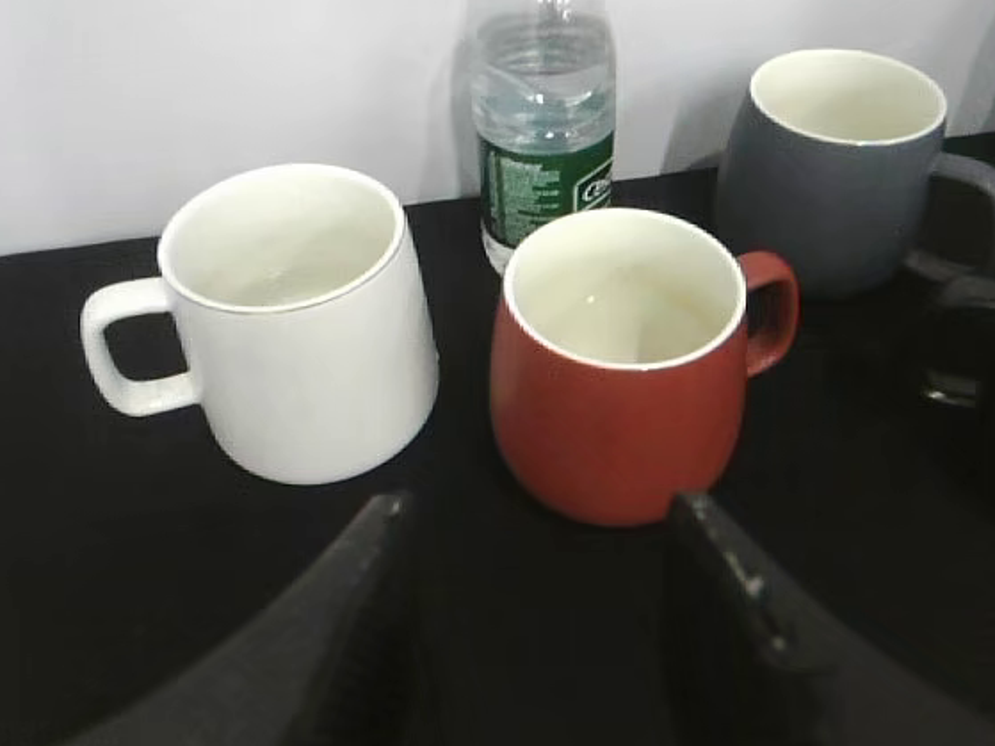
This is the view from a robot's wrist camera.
**Question:** If my eyes are on the handle located at [125, 300] and I'm where the camera is, should I glance right or left to spot the cup located at [289, 285]?
(A) left (B) right
**Answer:** (B) right

**Question:** If a cloth were dragged sideways across the view toward the left, which would be the final one it met, the cup located at [289, 285] or the handle located at [125, 300]?
(A) the handle (B) the cup
**Answer:** (A) the handle

